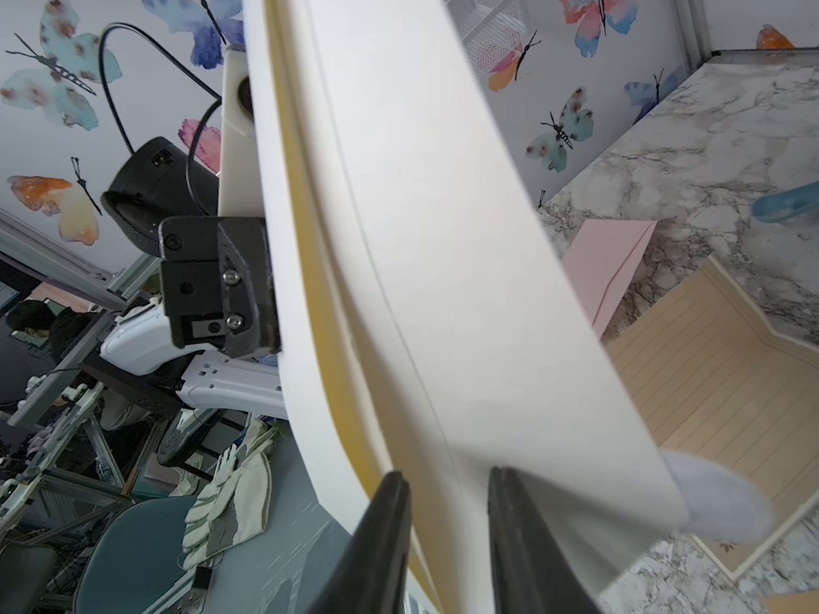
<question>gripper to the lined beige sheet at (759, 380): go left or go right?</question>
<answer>right</answer>
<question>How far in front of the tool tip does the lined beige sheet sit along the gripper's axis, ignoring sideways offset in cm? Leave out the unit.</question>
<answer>20.0</answer>
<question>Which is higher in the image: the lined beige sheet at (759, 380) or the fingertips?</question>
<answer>the lined beige sheet at (759, 380)</answer>
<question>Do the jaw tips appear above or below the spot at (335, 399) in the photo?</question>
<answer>below</answer>
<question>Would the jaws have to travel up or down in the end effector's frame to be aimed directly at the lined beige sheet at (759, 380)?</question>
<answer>down</answer>
